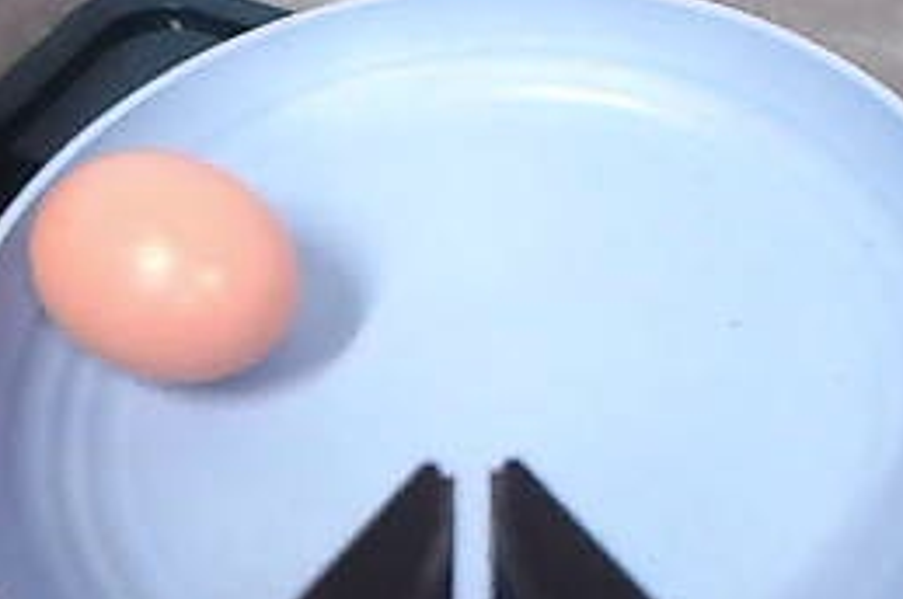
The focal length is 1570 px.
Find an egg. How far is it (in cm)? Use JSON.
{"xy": [162, 259], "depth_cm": 29.1}
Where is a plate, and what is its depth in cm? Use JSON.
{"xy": [632, 242], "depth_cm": 32.9}
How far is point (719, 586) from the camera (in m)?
0.271
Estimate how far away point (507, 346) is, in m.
0.314
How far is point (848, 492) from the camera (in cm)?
27.9
